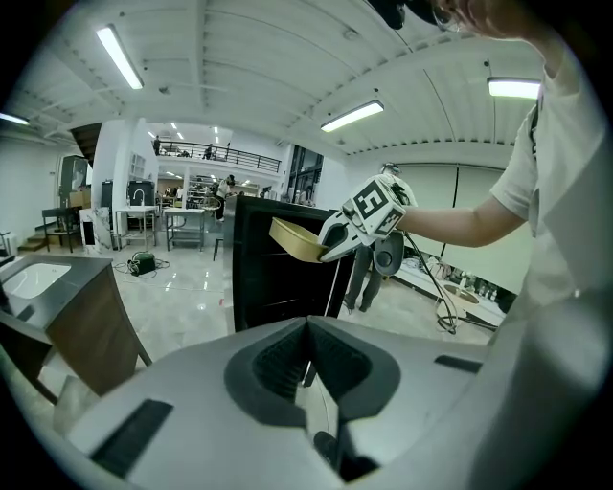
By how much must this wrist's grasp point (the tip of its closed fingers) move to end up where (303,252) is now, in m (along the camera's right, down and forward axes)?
(-0.012, -0.037, 0.187)

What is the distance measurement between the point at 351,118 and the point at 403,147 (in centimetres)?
167.0

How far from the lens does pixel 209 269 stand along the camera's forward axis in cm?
193.4

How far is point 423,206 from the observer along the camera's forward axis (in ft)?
8.006

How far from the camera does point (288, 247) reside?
12.17 inches

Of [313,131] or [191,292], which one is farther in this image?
[313,131]

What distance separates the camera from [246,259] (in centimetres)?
35.7

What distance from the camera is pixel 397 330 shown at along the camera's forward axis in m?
1.346

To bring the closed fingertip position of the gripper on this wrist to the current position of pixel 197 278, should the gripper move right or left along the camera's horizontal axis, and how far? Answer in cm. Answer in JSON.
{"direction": "left", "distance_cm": 144.7}

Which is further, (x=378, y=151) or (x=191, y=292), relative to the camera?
(x=378, y=151)

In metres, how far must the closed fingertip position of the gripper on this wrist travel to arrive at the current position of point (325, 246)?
0.210

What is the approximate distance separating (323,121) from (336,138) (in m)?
0.697

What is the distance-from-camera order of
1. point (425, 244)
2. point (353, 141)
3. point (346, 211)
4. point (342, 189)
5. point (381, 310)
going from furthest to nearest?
point (342, 189) → point (353, 141) → point (425, 244) → point (381, 310) → point (346, 211)

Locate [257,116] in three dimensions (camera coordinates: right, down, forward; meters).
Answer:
(-0.973, -2.605, 2.283)

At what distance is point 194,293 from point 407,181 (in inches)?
165.82

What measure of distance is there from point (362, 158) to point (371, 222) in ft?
13.443

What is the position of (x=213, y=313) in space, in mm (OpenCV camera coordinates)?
(-891, 670, 1187)

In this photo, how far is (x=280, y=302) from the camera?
60.2cm

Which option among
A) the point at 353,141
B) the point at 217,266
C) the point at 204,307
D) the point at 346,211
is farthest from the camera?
the point at 353,141

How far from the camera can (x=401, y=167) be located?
8.892 ft

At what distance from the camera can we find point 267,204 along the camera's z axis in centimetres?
34.7

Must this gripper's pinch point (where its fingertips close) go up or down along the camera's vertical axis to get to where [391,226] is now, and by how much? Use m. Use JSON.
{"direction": "up", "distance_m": 0.087}

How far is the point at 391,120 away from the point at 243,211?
3042 millimetres

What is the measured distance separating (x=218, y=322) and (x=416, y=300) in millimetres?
2873

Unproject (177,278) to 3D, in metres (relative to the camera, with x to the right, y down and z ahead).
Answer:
(-1.659, 0.451, 1.499)

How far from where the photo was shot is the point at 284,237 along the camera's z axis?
0.320 m
